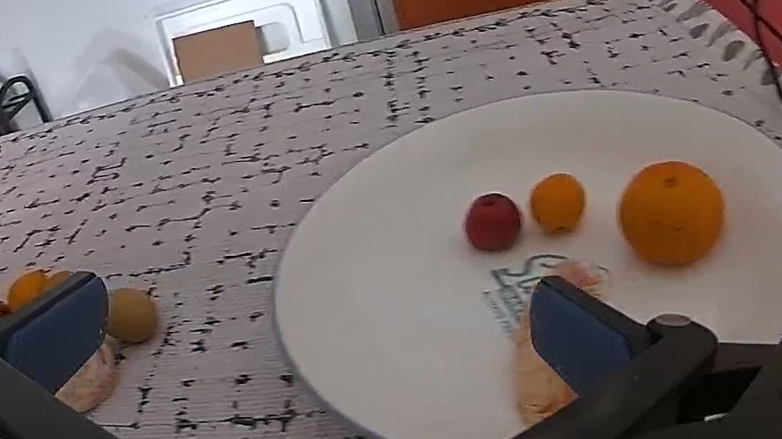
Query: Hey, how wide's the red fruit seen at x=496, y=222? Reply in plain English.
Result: Side to side, the width of the red fruit seen at x=496, y=222 is about 24 millimetres.
